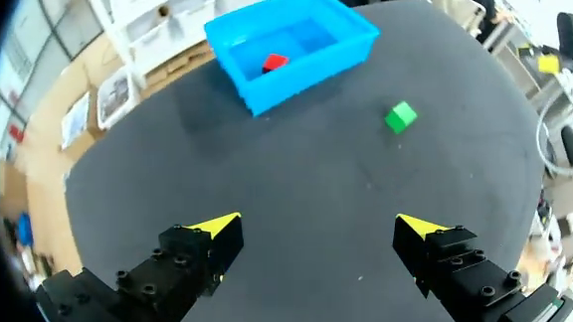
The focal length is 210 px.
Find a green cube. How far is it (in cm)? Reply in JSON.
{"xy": [399, 118], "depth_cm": 27.8}
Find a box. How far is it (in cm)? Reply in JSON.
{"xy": [290, 76], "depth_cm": 25.5}
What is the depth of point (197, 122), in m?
0.261
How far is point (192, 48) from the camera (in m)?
1.176
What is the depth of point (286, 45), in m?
0.343
